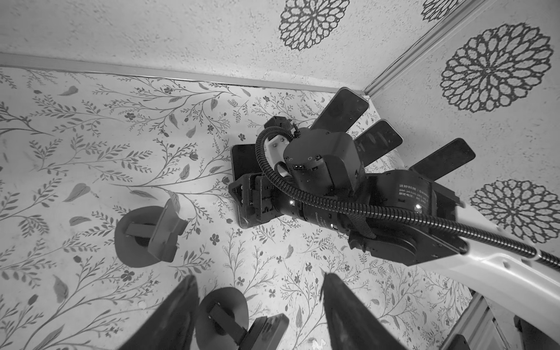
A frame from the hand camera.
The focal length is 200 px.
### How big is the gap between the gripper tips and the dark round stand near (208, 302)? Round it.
26 cm

